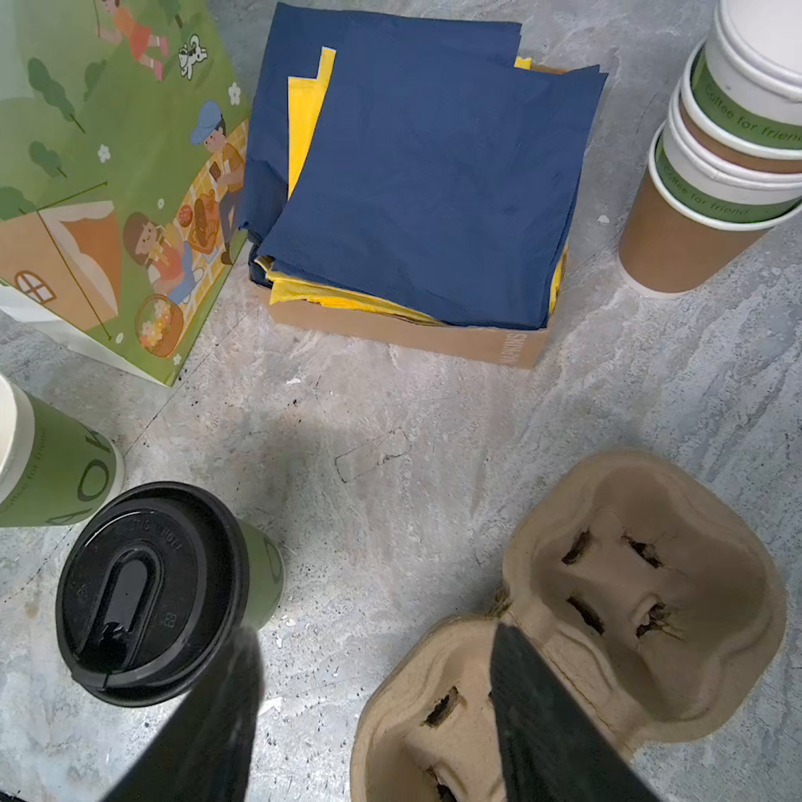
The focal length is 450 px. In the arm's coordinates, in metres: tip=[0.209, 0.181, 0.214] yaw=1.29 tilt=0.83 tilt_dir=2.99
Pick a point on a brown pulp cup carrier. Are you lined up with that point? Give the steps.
Brown pulp cup carrier: at (643, 591)
Going straight down, the gripper lands at: (415, 600)
Error right in the image ≈ 0.123 m
Error up in the image ≈ 0.005 m
Image right, in the arm's axes = (cos(yaw), sin(yaw)) = (cos(1.29), sin(1.29)) = (0.277, 0.961)
Image up, in the arm's axes = (-sin(yaw), cos(yaw)) = (-0.961, 0.277)
Move = error right * image right + error up * image up = 0.123 * (0.277, 0.961) + 0.005 * (-0.961, 0.277) = (0.029, 0.120) m
New position = tip + move = (0.209, 0.181) + (0.029, 0.120) = (0.238, 0.301) m
Distance to move = sqrt(0.029^2 + 0.120^2) = 0.123 m
Lined up (within 0.02 m)? 0.123 >= 0.02, so no
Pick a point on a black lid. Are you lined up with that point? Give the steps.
Black lid: at (152, 589)
Going straight down, the gripper lands at: (415, 600)
Error right in the image ≈ -0.106 m
Error up in the image ≈ 0.010 m
Image right, in the arm's axes = (cos(yaw), sin(yaw)) = (cos(1.29), sin(1.29)) = (0.277, 0.961)
Image up, in the arm's axes = (-sin(yaw), cos(yaw)) = (-0.961, 0.277)
Move = error right * image right + error up * image up = -0.106 * (0.277, 0.961) + 0.010 * (-0.961, 0.277) = (-0.039, -0.099) m
New position = tip + move = (0.209, 0.181) + (-0.039, -0.099) = (0.170, 0.082) m
Distance to move = sqrt((-0.039)^2 + (-0.099)^2) = 0.106 m
Lined up (within 0.02 m)? 0.106 >= 0.02, so no
